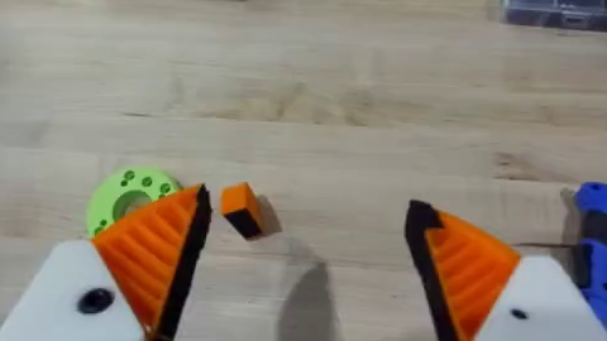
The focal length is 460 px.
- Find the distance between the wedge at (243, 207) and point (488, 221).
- 21.7 cm
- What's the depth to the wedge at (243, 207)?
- 33.7 cm
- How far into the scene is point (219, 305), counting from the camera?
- 39.8 cm
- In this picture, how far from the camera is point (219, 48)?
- 49.7 cm
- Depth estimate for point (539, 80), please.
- 45.1 cm
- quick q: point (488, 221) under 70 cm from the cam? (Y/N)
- Y
